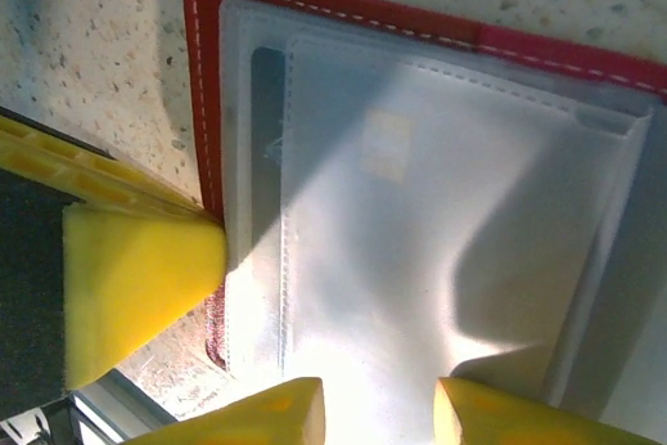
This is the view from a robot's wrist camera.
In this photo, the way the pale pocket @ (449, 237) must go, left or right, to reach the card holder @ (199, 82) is left.
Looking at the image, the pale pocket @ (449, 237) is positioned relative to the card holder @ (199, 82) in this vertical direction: down.
